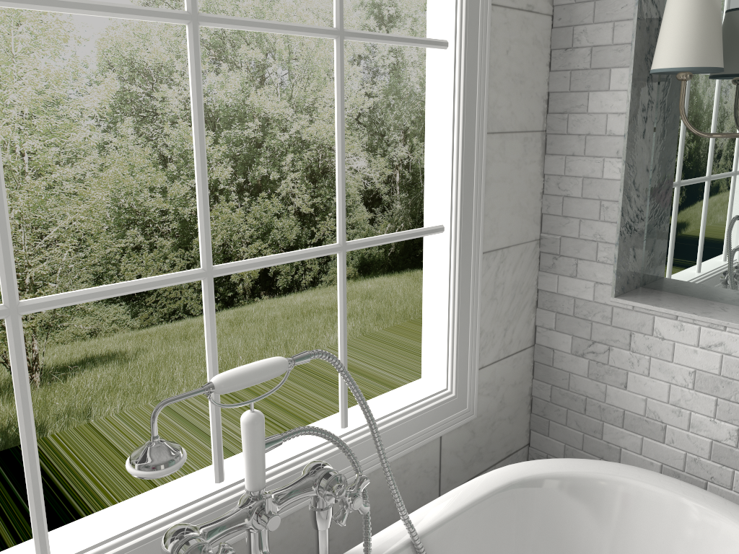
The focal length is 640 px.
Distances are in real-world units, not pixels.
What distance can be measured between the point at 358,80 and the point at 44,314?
4.57 metres

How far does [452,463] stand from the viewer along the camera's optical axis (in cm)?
205

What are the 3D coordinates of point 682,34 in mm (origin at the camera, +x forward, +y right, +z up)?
(1666, 815, 561)

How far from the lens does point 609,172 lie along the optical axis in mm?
1982

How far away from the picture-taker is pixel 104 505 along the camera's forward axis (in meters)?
5.09

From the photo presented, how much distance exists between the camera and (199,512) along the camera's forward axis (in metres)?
1.41

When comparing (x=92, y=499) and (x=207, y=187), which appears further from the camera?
(x=92, y=499)

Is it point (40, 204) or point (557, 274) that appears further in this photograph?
point (40, 204)

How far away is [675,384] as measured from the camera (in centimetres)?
193

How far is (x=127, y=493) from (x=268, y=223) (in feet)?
11.1

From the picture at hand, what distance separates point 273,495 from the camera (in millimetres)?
1337

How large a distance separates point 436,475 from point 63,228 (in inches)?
202

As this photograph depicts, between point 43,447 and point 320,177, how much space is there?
420 cm

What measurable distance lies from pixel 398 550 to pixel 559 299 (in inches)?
41.5

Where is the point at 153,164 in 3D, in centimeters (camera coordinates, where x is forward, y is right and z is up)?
(650, -220, 87)

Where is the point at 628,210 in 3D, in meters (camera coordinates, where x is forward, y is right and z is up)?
(2.00, 0.81, 0.12)

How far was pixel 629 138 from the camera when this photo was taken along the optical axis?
193 cm

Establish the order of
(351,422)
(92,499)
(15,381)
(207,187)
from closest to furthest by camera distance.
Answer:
(15,381) < (207,187) < (351,422) < (92,499)

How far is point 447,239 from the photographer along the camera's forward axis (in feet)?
6.17

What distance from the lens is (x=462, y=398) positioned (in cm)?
203

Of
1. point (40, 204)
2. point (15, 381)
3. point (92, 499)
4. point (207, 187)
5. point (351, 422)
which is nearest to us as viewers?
point (15, 381)

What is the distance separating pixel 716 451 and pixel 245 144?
6.11 metres

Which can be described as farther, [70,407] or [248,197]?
[248,197]
